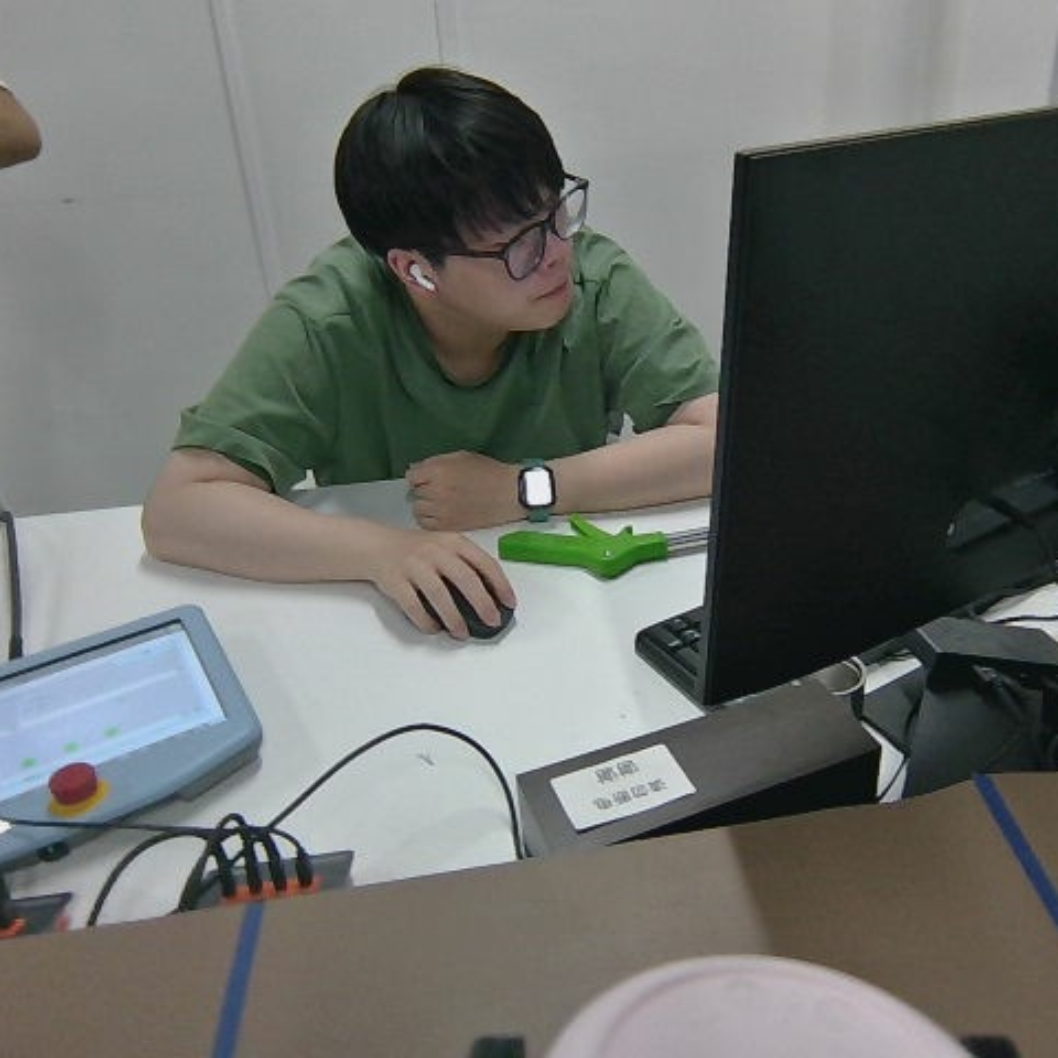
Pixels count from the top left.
Prompt: So how long's the white label seen at (642, 781)? Round it.
Response: 8cm

Prompt: Find the real distance, not the image one, between the white label seen at (642, 781) and the monitor seen at (946, 298). Round it.
Response: 34cm

